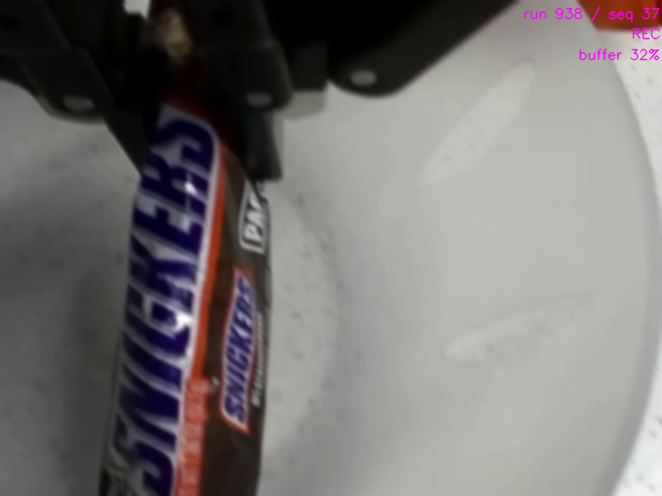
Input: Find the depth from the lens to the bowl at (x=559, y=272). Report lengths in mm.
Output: about 150 millimeters
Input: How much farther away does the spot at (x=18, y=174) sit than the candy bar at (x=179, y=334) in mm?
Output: about 76 millimeters
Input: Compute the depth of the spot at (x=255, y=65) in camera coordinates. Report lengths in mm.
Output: about 111 millimeters
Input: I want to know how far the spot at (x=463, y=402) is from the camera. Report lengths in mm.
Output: about 166 millimeters
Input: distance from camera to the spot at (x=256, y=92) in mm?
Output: about 121 millimeters
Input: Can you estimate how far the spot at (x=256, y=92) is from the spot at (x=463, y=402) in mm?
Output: about 87 millimeters
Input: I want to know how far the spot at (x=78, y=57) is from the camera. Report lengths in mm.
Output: about 111 millimeters
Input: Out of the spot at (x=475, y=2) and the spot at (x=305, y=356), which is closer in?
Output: the spot at (x=475, y=2)
